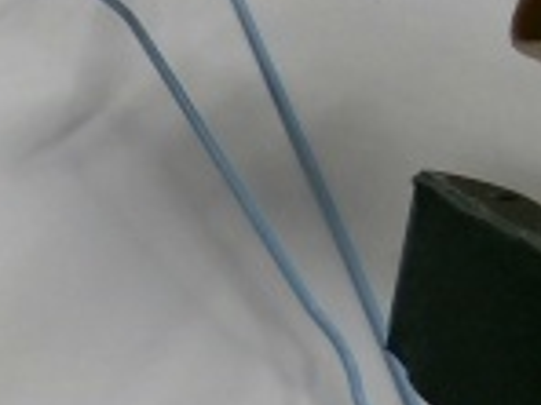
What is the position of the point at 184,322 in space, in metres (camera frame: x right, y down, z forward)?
(-0.031, 0.043, 0.283)

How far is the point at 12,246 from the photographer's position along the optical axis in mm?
272

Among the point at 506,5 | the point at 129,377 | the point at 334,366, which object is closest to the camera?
the point at 129,377

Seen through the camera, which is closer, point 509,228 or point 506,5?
point 509,228

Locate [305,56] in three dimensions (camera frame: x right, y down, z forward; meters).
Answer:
(0.014, -0.069, 0.402)

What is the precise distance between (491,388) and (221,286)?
0.675 ft

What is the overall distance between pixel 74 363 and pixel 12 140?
0.322 feet

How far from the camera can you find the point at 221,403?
26.9cm

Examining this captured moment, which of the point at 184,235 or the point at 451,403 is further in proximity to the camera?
the point at 184,235

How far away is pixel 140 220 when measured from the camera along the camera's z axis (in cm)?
30.3

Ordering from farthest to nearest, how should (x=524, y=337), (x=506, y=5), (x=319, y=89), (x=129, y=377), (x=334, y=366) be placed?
(x=506, y=5) → (x=319, y=89) → (x=334, y=366) → (x=129, y=377) → (x=524, y=337)

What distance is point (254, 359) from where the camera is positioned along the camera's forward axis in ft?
0.936

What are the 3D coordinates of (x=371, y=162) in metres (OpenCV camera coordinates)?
(0.042, -0.017, 0.374)

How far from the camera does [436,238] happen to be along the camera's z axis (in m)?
0.110

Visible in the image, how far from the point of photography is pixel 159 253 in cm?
29.7

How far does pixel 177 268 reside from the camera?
296 millimetres

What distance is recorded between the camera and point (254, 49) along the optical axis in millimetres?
392

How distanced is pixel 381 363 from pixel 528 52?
0.119 metres

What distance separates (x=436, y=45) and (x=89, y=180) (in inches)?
8.62

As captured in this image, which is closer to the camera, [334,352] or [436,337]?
[436,337]

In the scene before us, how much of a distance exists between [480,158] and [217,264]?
0.518 feet

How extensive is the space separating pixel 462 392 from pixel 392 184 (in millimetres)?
270

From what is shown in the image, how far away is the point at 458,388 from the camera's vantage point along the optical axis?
10.4 cm
